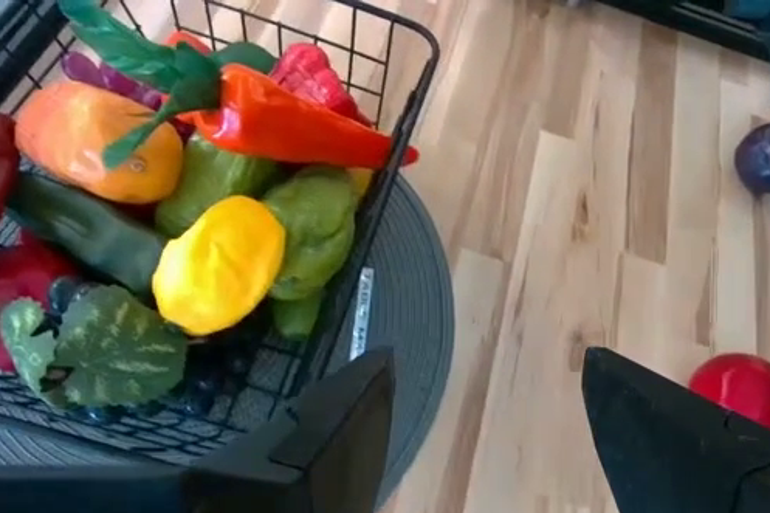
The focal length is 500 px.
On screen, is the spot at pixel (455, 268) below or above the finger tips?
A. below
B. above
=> B
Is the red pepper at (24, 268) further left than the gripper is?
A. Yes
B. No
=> A
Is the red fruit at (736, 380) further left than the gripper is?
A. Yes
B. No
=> B
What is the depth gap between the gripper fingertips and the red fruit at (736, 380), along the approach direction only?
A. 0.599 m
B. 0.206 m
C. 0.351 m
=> B
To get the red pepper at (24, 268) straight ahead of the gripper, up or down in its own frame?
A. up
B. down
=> B
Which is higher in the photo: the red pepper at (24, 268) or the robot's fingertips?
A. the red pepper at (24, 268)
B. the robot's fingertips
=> A
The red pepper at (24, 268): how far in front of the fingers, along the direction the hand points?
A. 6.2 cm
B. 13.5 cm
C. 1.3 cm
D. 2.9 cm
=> B
